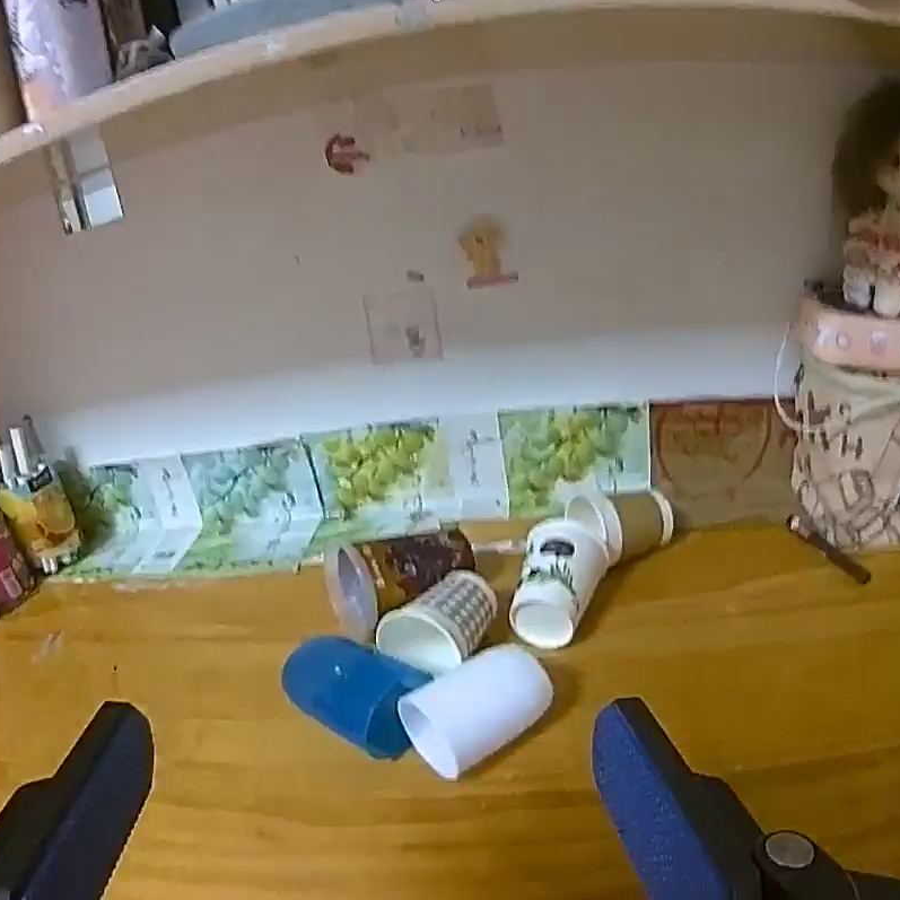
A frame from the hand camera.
Planning a pinch grasp on the white container @ (462, 716): how wide is it? (Unit: mm) Roughly is fine.
Answer: 61
If you measured the white container @ (462, 716) with a tape, what would you get along its longest side? (Unit: mm) Roughly is fine.
Answer: 102
Report the depth value at the white container @ (462, 716). (Unit: mm) Roughly is fine.
Answer: 427
distance from the white container @ (462, 716) to the canvas bag @ (894, 452)? (Unit: mm) Roughly is fine.
Answer: 443
